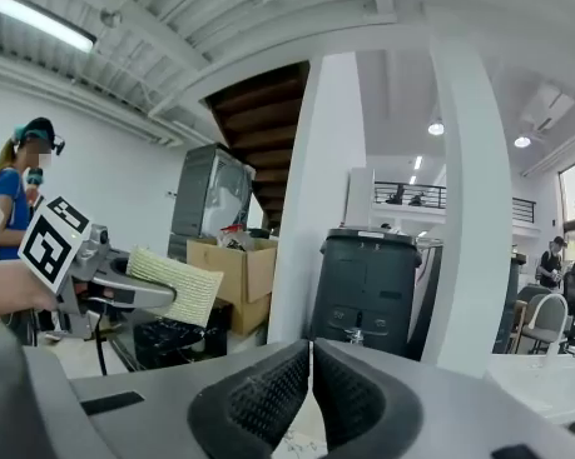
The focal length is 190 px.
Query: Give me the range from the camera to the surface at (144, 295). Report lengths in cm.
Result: 19.9 cm.
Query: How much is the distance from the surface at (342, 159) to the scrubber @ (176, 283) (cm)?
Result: 205.4 cm.
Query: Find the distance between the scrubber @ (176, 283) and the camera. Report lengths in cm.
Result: 24.0 cm.
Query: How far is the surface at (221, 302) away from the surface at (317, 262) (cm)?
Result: 80.9 cm.
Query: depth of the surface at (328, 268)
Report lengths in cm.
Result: 107.9 cm.
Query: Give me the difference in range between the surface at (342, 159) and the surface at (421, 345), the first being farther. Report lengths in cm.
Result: 108.6 cm.
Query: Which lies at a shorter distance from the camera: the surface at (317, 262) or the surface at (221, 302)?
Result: The surface at (221, 302).
